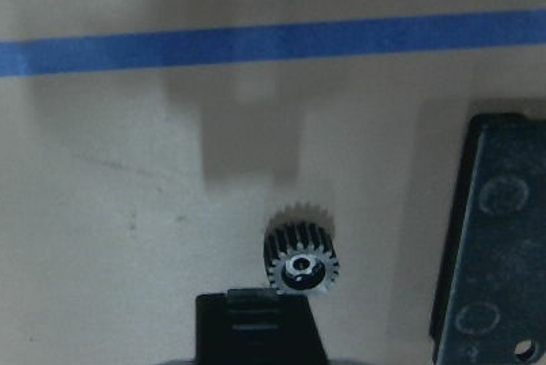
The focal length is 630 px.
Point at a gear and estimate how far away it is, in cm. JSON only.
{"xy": [300, 251], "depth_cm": 18.2}
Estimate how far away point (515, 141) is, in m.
0.170
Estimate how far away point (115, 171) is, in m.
0.182
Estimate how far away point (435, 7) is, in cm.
16.3
